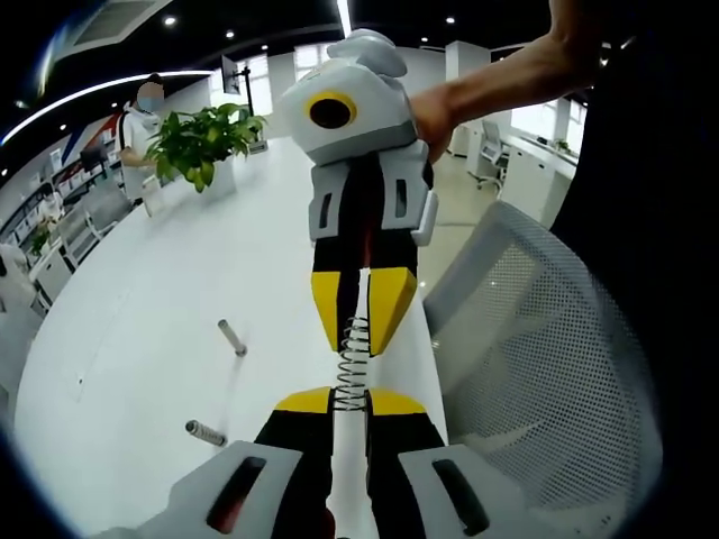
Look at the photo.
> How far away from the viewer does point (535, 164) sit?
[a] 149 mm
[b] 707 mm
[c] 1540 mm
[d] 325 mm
c
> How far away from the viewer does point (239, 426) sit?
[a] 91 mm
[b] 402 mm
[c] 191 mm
c
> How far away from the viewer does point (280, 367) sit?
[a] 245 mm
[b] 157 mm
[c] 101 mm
a
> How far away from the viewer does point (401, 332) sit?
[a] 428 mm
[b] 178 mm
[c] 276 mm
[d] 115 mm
c
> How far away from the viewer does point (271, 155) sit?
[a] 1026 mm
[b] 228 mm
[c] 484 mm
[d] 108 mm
a
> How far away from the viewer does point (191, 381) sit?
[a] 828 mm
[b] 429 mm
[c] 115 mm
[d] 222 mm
d
